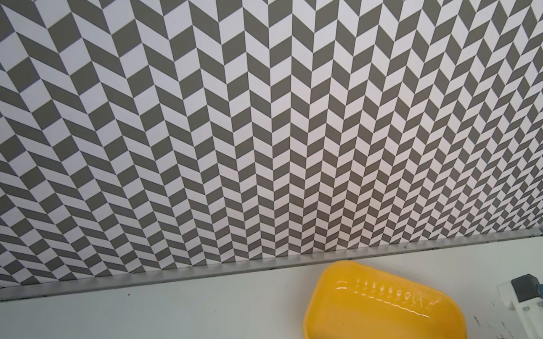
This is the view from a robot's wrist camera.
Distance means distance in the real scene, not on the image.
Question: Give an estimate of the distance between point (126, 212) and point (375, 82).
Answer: The distance is about 38.5 cm.

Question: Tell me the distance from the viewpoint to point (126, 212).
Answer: Around 44.6 cm.

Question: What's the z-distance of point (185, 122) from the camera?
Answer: It's 37.1 cm away.

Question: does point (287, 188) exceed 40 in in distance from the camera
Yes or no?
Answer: no

